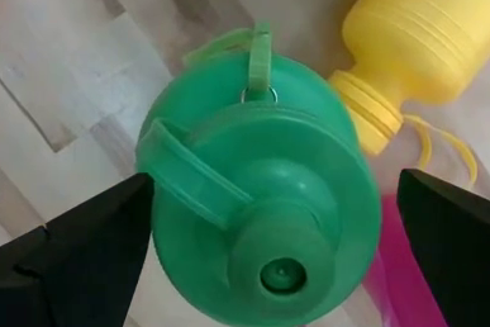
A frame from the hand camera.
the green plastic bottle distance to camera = 8 centimetres.
